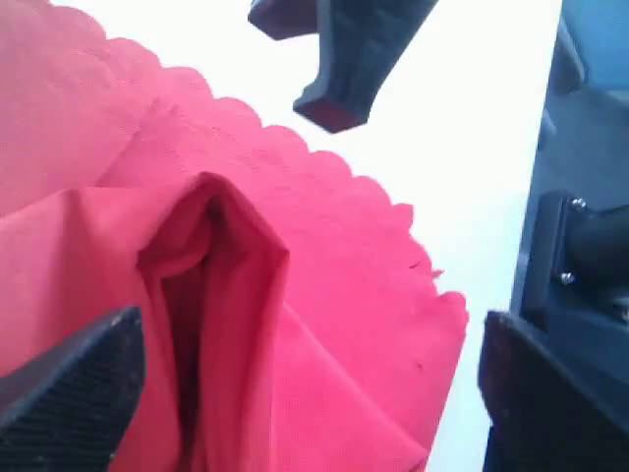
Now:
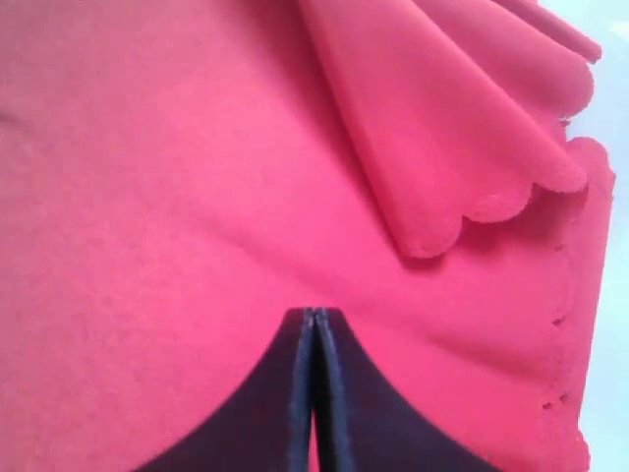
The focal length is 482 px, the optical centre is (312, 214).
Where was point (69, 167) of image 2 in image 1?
hidden
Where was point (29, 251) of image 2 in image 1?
hidden
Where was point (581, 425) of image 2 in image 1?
out of view
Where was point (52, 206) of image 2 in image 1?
hidden
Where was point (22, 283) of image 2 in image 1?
hidden
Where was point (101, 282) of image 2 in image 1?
hidden
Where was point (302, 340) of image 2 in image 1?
on the gripper
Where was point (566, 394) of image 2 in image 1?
out of view
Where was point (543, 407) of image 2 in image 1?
out of view
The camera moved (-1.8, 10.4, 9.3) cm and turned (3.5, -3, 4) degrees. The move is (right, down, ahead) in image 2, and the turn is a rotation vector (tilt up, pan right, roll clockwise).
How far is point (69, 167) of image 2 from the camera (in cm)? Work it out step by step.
In image 1: hidden, so can't triangulate
Estimated depth ≈ 16.4 cm
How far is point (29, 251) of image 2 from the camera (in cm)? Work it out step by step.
In image 1: hidden, so can't triangulate
Estimated depth ≈ 15.1 cm
